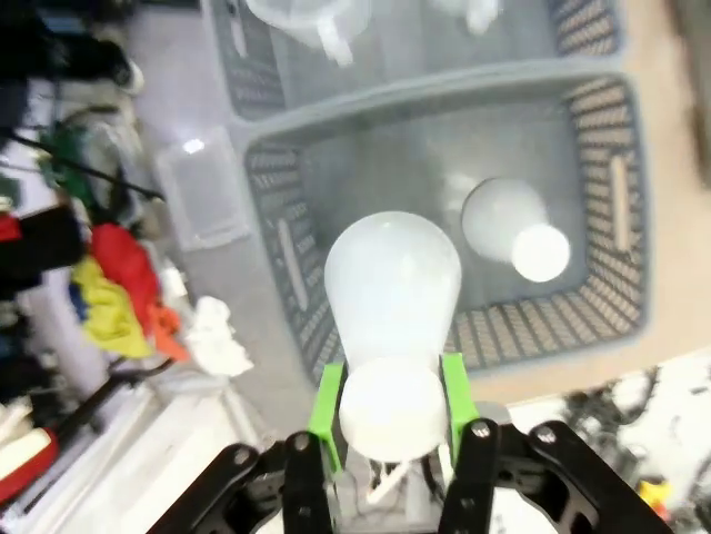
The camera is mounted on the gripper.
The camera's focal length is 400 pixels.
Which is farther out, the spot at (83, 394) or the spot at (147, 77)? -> The spot at (83, 394)
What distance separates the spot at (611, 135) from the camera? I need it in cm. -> 27.8 centimeters
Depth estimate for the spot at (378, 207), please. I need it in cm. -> 39.8 centimeters
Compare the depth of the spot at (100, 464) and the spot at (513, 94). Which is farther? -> The spot at (100, 464)
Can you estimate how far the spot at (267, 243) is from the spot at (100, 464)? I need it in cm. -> 145.2 centimeters
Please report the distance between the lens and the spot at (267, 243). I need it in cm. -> 30.4 centimeters
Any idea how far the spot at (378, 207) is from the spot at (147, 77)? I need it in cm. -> 140.2 centimeters
